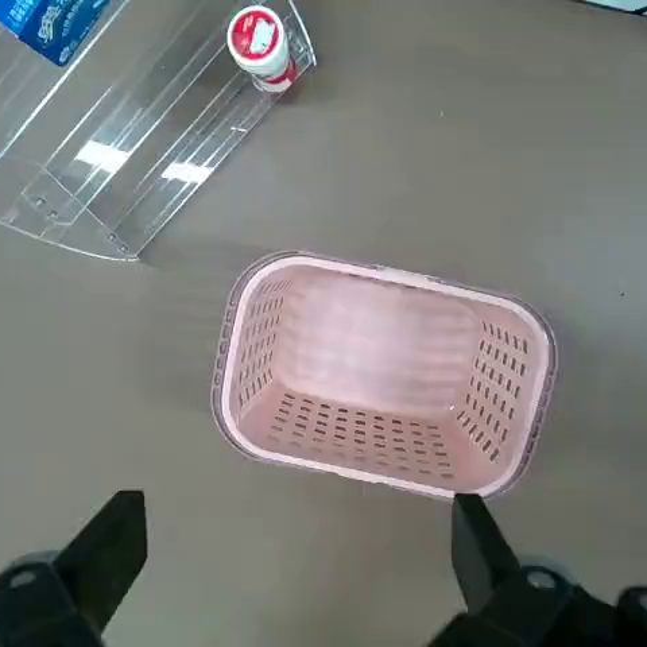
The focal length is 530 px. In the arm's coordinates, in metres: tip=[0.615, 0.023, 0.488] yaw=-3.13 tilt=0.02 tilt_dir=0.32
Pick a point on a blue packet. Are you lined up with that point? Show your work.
Blue packet: at (53, 27)
Spot straight below the gripper: (339, 319)
Error right in the image: about -0.204 m
Error up in the image: about 0.241 m
Image right, in the arm's axes = (cos(yaw), sin(yaw)) = (cos(-3.13), sin(-3.13)) = (-1.000, -0.012)
Image up, in the arm's axes = (-sin(yaw), cos(yaw)) = (0.012, -1.000)
Move = error right * image right + error up * image up = -0.204 * (-1.000, -0.012) + 0.241 * (0.012, -1.000) = (0.207, -0.239) m
Target = tip + move = (0.615, 0.023) + (0.207, -0.239) = (0.822, -0.216) m
Distance to move = sqrt(0.207^2 + (-0.239)^2) = 0.316 m
Lined up (within 0.02 m)? 0.316 >= 0.02, so no
